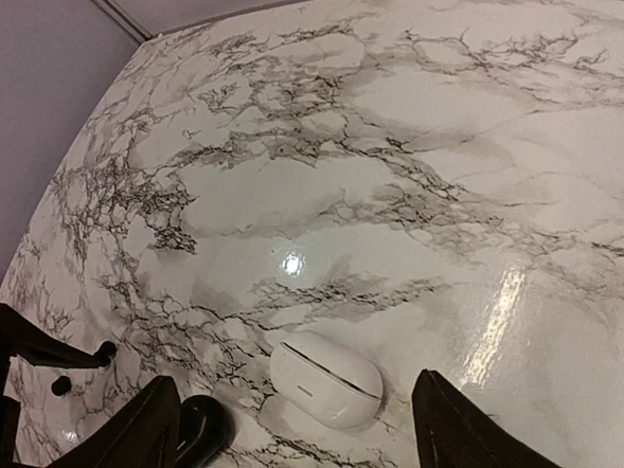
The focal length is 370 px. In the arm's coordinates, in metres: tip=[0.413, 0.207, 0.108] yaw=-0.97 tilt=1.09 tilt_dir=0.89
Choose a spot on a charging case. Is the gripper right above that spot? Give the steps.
Charging case: pixel (320, 375)
Where the gripper would land: (384, 400)
Error right in the image ≈ -0.029 m
Error up in the image ≈ 0.015 m
Image right, in the arm's axes = (cos(yaw), sin(yaw)) = (cos(-0.97), sin(-0.97)) = (0.565, -0.825)
Image up, in the arm's axes = (-sin(yaw), cos(yaw)) = (0.825, 0.565)
Move = error right * image right + error up * image up = -0.029 * (0.565, -0.825) + 0.015 * (0.825, 0.565) = (-0.004, 0.032) m
Goal = tip + move = (0.413, 0.207) + (-0.004, 0.032) = (0.409, 0.239) m
Distance to move = sqrt((-0.004)^2 + 0.032^2) = 0.032 m
Lined up (within 0.02 m)? 0.032 >= 0.02, so no
